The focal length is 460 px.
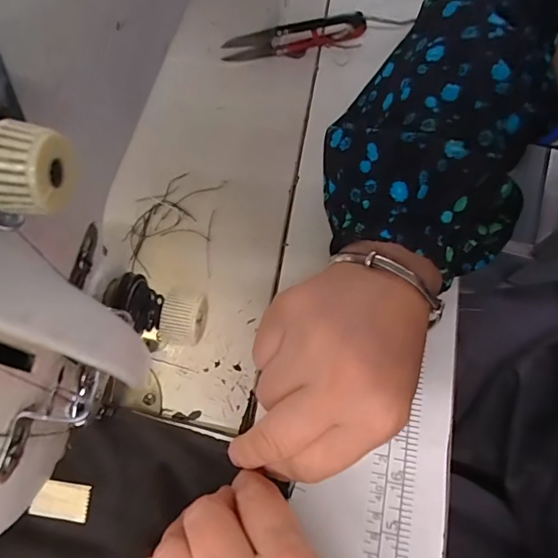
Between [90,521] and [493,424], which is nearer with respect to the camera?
[90,521]

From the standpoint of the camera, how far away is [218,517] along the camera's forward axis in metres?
0.187

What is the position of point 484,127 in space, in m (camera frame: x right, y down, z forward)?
(0.109, -0.080, 0.251)

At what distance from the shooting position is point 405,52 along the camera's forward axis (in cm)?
28.9

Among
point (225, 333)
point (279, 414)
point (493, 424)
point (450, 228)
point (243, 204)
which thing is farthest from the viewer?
point (493, 424)

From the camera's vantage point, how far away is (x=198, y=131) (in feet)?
1.082

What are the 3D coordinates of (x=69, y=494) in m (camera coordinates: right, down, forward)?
(-0.115, 0.118, 0.242)

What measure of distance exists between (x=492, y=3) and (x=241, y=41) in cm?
16.0

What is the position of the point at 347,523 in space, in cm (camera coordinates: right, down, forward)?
(3.7, 13.3, 24.7)

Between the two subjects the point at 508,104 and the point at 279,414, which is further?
the point at 508,104

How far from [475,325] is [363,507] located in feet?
0.879

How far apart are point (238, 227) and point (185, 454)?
14.5cm

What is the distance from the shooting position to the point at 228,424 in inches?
10.39

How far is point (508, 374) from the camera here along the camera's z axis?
1.338 ft

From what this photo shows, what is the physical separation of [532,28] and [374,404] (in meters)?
0.223

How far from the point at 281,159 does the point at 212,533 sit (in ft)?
0.782

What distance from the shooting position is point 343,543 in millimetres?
244

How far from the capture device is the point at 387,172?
0.782ft

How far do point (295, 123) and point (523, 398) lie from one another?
29.4 cm

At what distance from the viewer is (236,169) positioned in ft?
1.054

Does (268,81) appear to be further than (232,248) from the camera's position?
Yes

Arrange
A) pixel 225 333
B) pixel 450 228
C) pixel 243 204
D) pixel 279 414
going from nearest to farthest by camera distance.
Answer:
pixel 279 414 < pixel 450 228 < pixel 225 333 < pixel 243 204

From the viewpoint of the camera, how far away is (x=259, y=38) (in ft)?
1.087
